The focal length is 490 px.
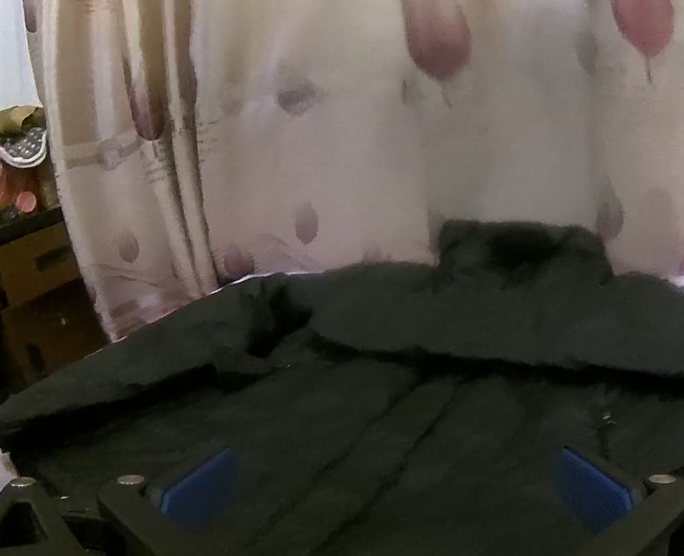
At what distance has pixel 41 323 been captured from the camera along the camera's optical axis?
990 millimetres

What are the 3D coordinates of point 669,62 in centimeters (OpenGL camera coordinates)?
(36.0, 26.4, -44.1)

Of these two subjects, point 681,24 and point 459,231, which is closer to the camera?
point 681,24

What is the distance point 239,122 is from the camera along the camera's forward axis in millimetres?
807

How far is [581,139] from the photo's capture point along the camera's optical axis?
1.843ft

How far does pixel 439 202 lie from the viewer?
681mm

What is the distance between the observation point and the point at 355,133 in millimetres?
739

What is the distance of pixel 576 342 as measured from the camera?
1.184 ft

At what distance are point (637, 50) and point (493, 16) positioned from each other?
0.185m

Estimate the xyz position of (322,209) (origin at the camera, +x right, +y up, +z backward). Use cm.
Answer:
(-3.3, 11.2, -81.1)

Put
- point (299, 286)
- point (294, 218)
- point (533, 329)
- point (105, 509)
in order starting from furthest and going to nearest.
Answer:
point (294, 218)
point (299, 286)
point (533, 329)
point (105, 509)

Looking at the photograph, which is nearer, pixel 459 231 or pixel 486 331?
pixel 486 331

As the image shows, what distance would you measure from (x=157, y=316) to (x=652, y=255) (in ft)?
3.324

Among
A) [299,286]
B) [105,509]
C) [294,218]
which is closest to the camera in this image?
[105,509]

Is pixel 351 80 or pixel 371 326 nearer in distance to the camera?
pixel 371 326

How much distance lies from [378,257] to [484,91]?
12.22 inches

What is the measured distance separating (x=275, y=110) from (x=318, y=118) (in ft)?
0.269

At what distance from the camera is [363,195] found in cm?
76.4

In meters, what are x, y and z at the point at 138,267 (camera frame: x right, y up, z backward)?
(-0.476, 0.035, -1.094)

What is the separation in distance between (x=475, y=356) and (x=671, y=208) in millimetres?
350

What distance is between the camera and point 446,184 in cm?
66.3

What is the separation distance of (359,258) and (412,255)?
0.094 m

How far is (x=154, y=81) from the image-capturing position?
85.7cm
